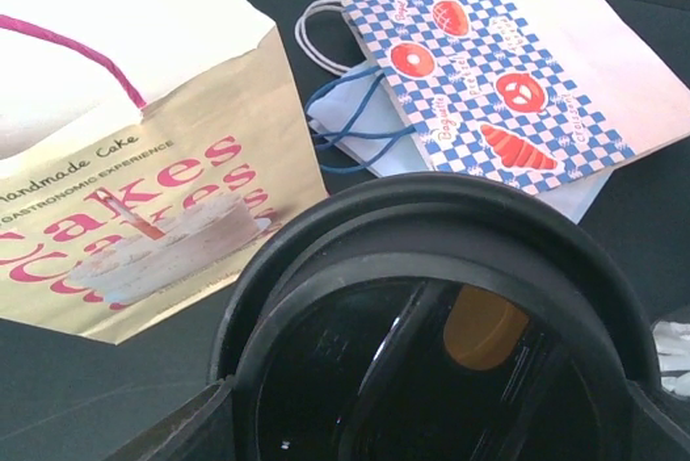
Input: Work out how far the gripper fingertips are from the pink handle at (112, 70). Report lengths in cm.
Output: 18.8 cm
